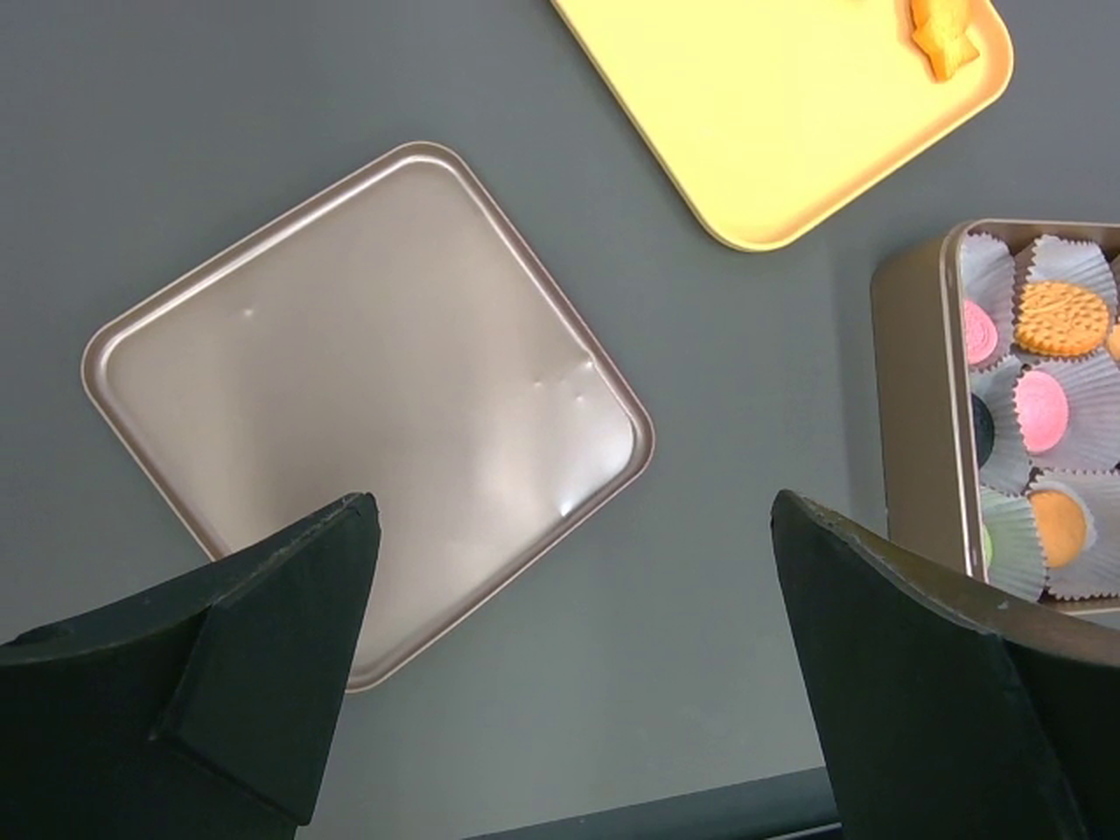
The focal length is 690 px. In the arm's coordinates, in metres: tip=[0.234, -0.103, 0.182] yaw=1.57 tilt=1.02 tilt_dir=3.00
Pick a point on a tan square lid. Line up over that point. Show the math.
Tan square lid: at (350, 403)
Spot straight below the gripper: (497, 511)
Offset right in the picture ~ -0.065 m
Offset up in the picture ~ 0.048 m
Picture right, in the arm's axes = (cos(yaw), sin(yaw)) = (cos(1.57), sin(1.57)) = (0.001, 1.000)
Picture up, in the arm's axes = (-sin(yaw), cos(yaw)) = (-1.000, 0.001)
Move = offset right * picture right + offset up * picture up = -0.065 * (0.001, 1.000) + 0.048 * (-1.000, 0.001) = (-0.048, -0.065) m
Target = tip + move = (0.234, -0.103) + (-0.048, -0.065) = (0.186, -0.168) m
Distance to move = sqrt((-0.048)**2 + (-0.065)**2) = 0.081 m
Lined up before moving (within 0.02 m)? 0.081 >= 0.02, so no
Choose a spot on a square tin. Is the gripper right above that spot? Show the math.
Square tin: at (914, 420)
Spot straight below the gripper: (497, 511)
Offset right in the picture ~ 0.200 m
Offset up in the picture ~ 0.042 m
Picture right, in the arm's axes = (cos(yaw), sin(yaw)) = (cos(1.57), sin(1.57)) = (0.001, 1.000)
Picture up, in the arm's axes = (-sin(yaw), cos(yaw)) = (-1.000, 0.001)
Move = offset right * picture right + offset up * picture up = 0.200 * (0.001, 1.000) + 0.042 * (-1.000, 0.001) = (-0.042, 0.200) m
Target = tip + move = (0.234, -0.103) + (-0.042, 0.200) = (0.192, 0.097) m
Distance to move = sqrt((-0.042)**2 + 0.200**2) = 0.204 m
Lined up (within 0.02 m)? 0.204 >= 0.02, so no
